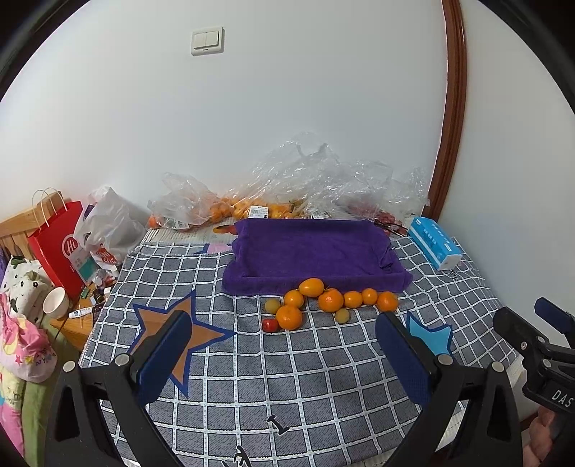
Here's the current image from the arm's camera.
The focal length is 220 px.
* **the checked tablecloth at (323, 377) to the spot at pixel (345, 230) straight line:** 38 centimetres
